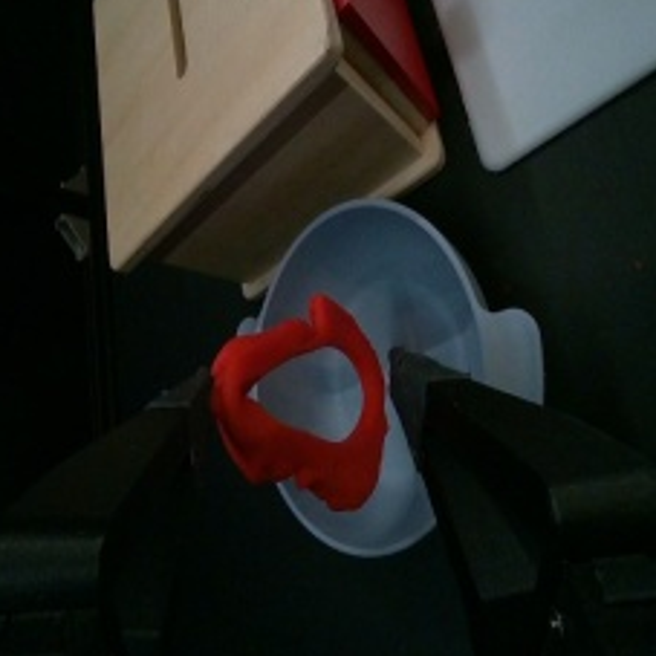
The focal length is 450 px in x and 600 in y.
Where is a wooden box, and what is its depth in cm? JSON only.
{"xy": [235, 105], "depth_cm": 17.9}
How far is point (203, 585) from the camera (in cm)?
31.6
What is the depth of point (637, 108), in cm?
17.8
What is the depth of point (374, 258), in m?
0.225
